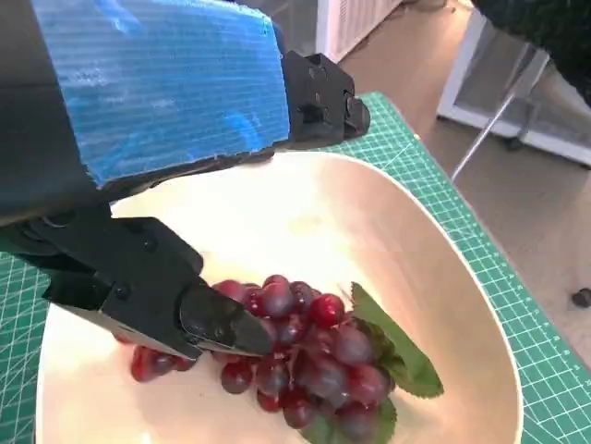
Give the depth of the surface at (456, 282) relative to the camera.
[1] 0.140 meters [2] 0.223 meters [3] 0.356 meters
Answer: [2] 0.223 meters
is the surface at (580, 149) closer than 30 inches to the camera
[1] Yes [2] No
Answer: [2] No
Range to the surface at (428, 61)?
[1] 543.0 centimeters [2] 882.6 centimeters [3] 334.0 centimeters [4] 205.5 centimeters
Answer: [4] 205.5 centimeters
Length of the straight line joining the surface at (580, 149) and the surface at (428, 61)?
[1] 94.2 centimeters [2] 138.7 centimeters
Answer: [1] 94.2 centimeters
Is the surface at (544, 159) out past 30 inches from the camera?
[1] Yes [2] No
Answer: [1] Yes
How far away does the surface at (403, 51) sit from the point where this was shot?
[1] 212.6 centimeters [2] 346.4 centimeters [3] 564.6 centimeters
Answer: [1] 212.6 centimeters
